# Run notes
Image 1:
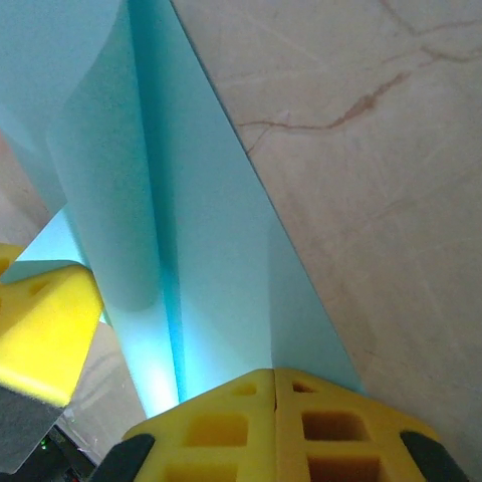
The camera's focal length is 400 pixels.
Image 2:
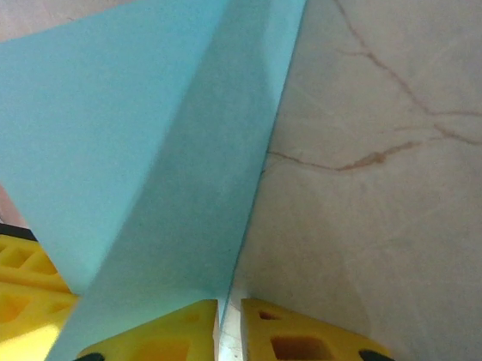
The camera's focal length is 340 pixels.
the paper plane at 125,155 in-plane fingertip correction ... left 0.022 metres, then up 0.047 metres
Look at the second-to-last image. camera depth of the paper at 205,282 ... 0.095 metres
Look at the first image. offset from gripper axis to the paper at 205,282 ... left 0.017 metres, then up 0.022 metres
